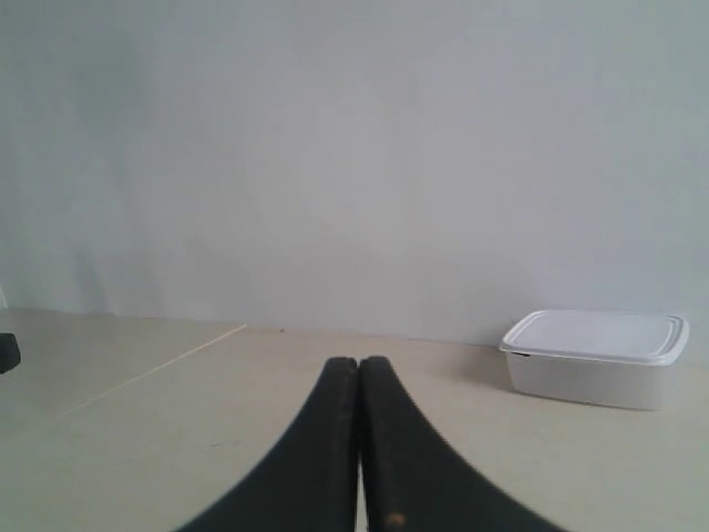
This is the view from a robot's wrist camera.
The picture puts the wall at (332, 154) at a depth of 874 millimeters.
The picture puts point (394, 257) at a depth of 879 millimeters.
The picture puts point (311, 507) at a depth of 65 millimeters.
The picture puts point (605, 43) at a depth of 623 millimeters.
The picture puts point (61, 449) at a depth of 744 millimeters.
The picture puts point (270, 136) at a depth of 929 millimeters.
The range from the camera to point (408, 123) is 789 millimeters.
